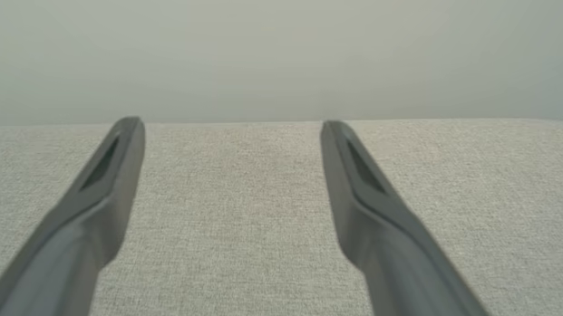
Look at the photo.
Report the depth value at the point at (384, 210).
8.6 centimeters
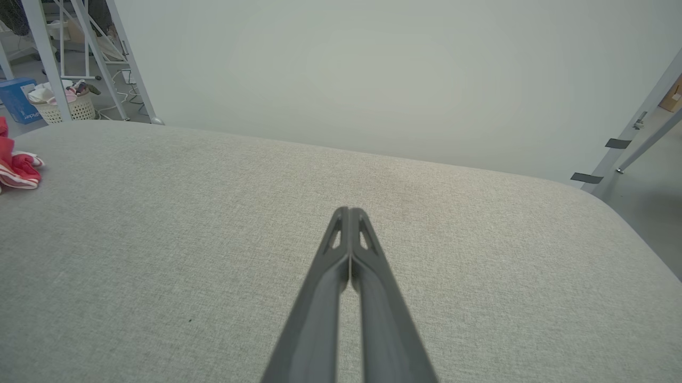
Report the depth value at the point at (167, 187).
33.4 centimeters
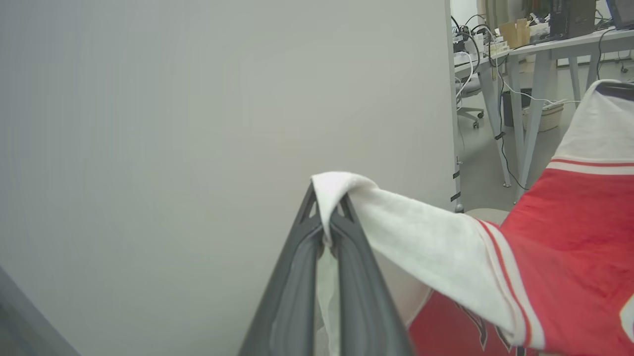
Report the depth value at the point at (171, 108).
46.5 centimeters
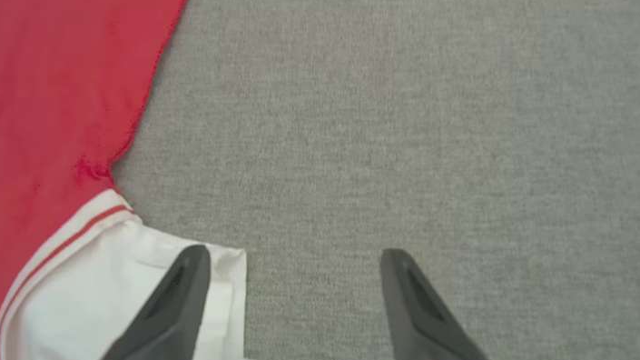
Report the depth value at the point at (248, 29).
23.6 centimeters
